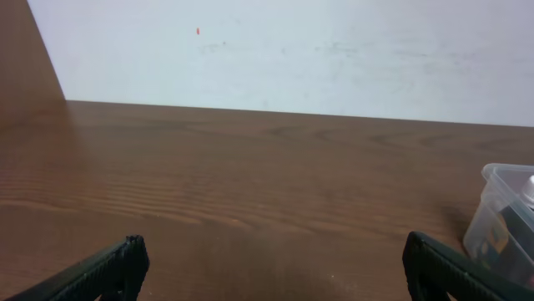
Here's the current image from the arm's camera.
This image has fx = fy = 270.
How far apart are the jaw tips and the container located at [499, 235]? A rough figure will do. The container located at [499, 235] sits 27 centimetres from the gripper's fingertips.
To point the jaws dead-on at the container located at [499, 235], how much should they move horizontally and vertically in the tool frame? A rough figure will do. The sideways and vertical offset from the gripper's axis to the container located at [499, 235] is 21 centimetres right and 11 centimetres down.
